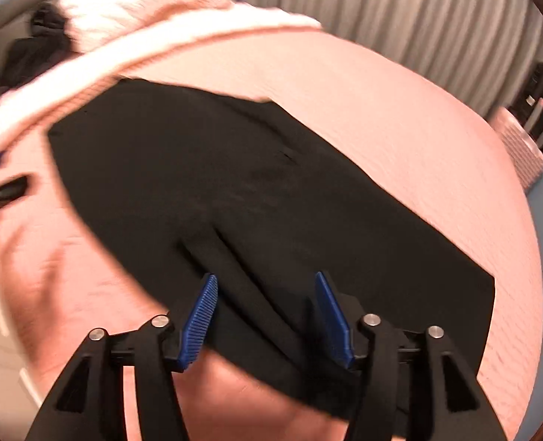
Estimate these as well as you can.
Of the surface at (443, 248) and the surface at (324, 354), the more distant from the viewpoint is the surface at (443, 248).
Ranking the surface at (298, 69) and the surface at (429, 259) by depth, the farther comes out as the surface at (298, 69).
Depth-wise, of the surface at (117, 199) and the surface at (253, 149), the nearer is the surface at (117, 199).
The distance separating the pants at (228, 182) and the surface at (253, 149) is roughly 5.6 cm.
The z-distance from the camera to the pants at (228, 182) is 21.6 cm.
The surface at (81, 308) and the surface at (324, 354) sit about 20.0 cm from each other.
